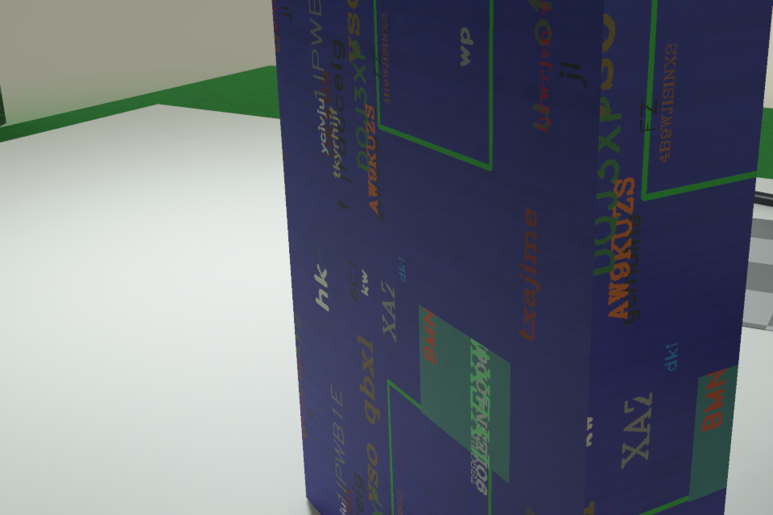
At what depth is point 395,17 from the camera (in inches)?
11.87

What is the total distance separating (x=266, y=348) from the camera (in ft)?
2.01

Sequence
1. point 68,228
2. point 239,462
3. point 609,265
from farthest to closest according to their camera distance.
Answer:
point 68,228, point 239,462, point 609,265

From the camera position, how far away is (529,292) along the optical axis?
0.27m

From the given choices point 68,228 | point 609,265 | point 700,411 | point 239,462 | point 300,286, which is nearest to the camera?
point 609,265

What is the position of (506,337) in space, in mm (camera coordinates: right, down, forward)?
(33, 22, 280)

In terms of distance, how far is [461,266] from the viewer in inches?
11.61

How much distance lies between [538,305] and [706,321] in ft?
0.15

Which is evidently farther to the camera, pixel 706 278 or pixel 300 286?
pixel 300 286

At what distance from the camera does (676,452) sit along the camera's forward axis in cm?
27.4

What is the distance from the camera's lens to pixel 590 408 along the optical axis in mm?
253

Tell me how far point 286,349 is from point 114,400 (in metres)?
0.11

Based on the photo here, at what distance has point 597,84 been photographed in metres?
0.23

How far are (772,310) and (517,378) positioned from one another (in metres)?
0.42

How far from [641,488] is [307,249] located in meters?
0.17

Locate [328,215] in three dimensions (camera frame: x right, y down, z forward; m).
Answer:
(-0.022, -0.016, 0.375)

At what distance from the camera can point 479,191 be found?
278 mm

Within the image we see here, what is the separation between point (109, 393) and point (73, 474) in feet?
0.27

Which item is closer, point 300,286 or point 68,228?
point 300,286

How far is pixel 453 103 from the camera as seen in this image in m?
0.28

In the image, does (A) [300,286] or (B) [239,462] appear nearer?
(A) [300,286]

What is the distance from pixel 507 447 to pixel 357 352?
9.8 centimetres

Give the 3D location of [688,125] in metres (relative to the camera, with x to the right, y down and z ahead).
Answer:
(0.072, -0.032, 0.241)
